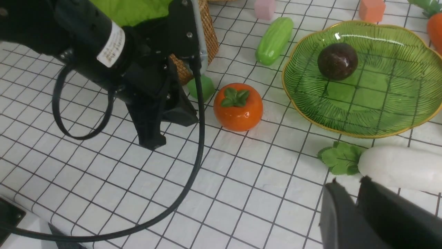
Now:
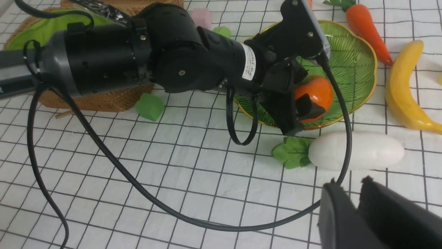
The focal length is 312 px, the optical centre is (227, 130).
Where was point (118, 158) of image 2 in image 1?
[164, 132]
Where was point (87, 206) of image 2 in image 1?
[129, 173]
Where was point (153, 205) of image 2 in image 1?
[192, 184]
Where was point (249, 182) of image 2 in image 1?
[289, 180]
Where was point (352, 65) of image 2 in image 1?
[419, 78]
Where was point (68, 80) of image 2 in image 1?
moved
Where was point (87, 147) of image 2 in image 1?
hidden
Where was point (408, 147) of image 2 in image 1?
out of view
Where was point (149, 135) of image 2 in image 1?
hidden
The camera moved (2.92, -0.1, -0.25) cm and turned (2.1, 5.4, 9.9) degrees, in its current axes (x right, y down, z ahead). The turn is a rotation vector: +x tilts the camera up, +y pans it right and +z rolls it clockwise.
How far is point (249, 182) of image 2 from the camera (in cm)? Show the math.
Same point in image 1: (289, 180)
Lens distortion: small
Corrected for the turn = (289, 180) rotated by (-2.1, -5.4, -9.9) degrees = (268, 182)
Parallax in x = 268 - 249 = 19 px
Pixels from centre = 268 - 227 = 41 px
Depth = (focal length * move right - pixels from centre * move ahead) / parallax = (312 * 2.92 - 41 * (-0.25)) / 19 = (911.04 - (-10.25)) / 19 = 921.29 / 19 = 48.5 cm
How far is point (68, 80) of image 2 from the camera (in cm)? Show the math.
Same point in image 1: it moved, so can't triangulate
Estimated depth: about 26.0 cm
